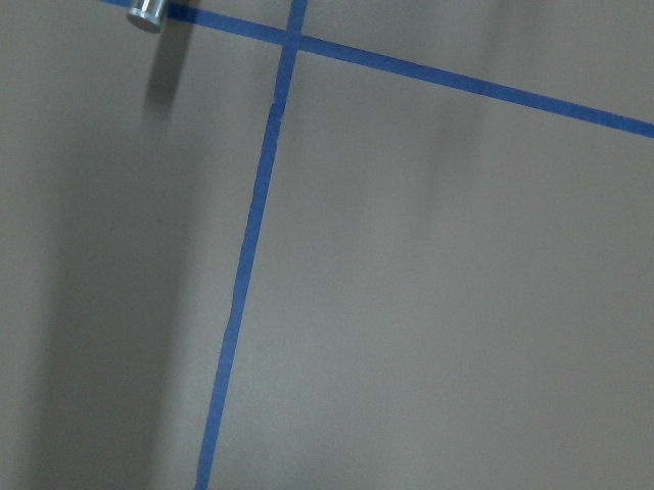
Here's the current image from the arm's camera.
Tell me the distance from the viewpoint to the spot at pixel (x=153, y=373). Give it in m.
0.330 meters.
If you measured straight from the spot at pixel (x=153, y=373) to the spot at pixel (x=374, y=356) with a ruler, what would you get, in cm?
Somewhere around 15.7 centimeters.
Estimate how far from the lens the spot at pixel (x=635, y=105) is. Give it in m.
Roughly 0.352 meters.
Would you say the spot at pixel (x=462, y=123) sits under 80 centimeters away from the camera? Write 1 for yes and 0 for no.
1
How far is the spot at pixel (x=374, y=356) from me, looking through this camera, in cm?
Roughly 34.6 centimeters from the viewpoint.
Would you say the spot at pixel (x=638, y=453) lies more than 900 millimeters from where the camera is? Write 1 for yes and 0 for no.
0
